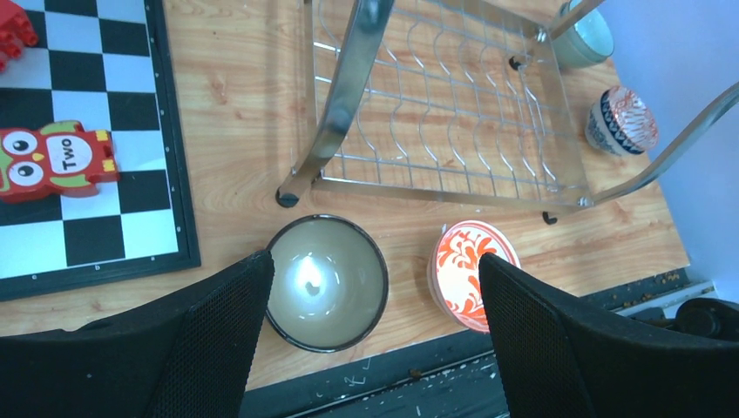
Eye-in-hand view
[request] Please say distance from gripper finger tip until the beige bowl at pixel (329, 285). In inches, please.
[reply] 8.6 inches
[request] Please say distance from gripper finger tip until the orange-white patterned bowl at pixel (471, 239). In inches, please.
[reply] 11.5 inches
